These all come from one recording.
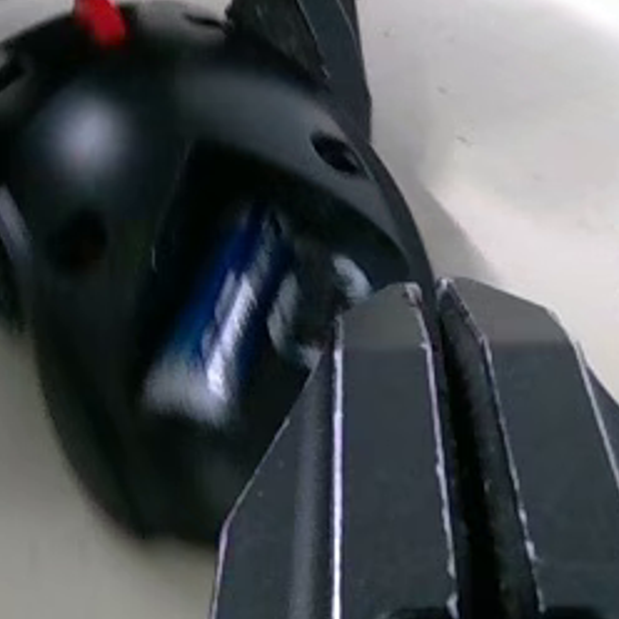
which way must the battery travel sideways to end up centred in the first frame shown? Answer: right
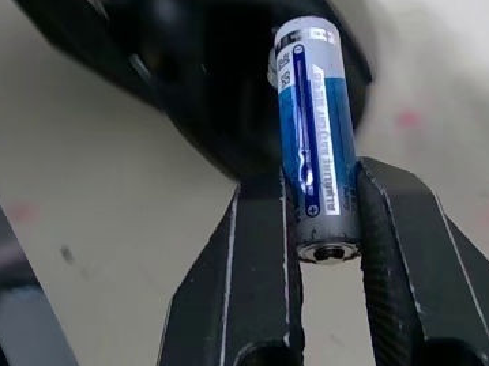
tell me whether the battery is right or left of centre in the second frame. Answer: right
